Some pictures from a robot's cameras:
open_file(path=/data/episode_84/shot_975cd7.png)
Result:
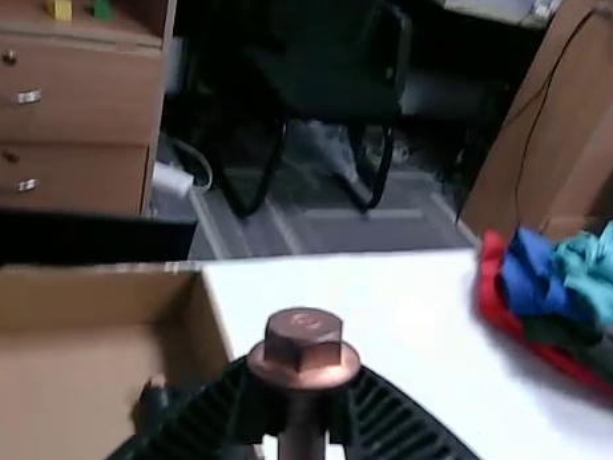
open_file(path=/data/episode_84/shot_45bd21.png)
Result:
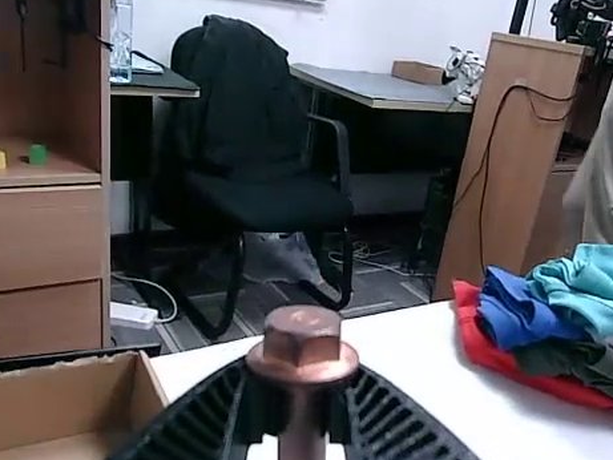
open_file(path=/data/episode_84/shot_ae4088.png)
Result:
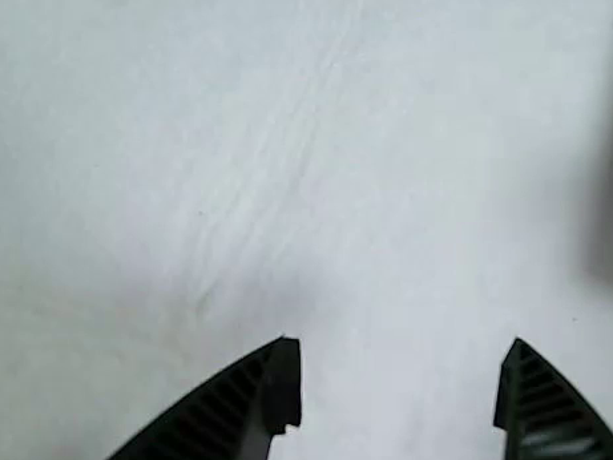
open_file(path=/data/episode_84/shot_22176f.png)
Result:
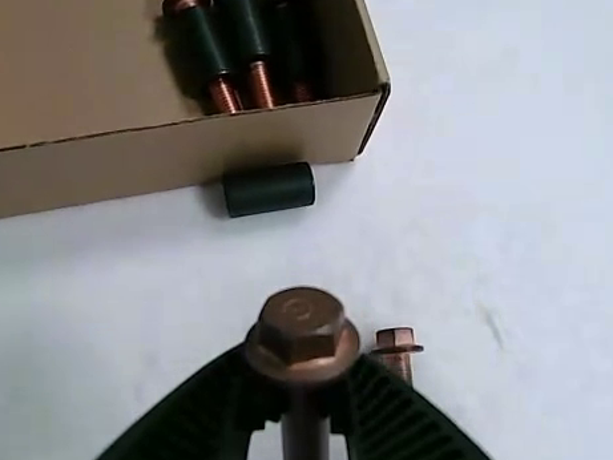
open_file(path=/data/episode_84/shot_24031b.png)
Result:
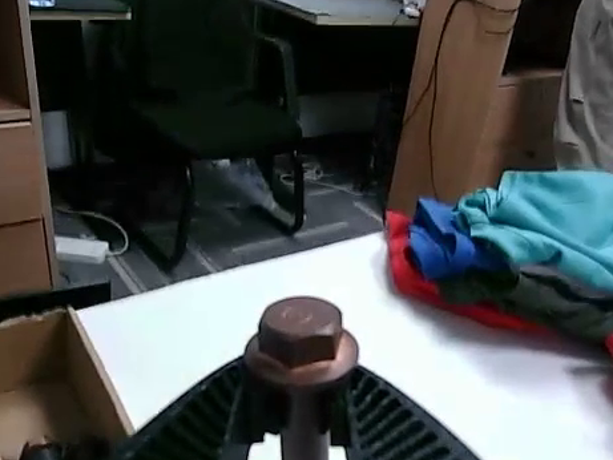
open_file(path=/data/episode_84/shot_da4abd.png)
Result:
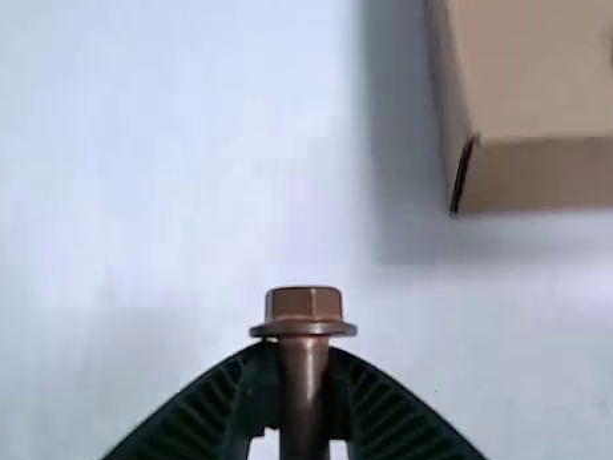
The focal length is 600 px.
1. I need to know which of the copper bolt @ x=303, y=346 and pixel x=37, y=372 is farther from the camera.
pixel x=37, y=372
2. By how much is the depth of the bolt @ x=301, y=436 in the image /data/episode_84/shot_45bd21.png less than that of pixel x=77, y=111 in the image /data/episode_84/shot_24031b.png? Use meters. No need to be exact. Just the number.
2.0
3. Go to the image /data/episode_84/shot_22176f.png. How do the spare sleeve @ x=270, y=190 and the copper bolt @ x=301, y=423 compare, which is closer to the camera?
copper bolt
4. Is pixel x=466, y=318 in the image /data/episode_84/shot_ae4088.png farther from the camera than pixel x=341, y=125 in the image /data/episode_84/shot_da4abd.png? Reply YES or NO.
NO
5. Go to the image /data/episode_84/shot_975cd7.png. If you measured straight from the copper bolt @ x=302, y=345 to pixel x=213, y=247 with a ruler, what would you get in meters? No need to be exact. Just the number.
2.1
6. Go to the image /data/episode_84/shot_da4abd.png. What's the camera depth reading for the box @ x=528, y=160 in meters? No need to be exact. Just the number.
0.2
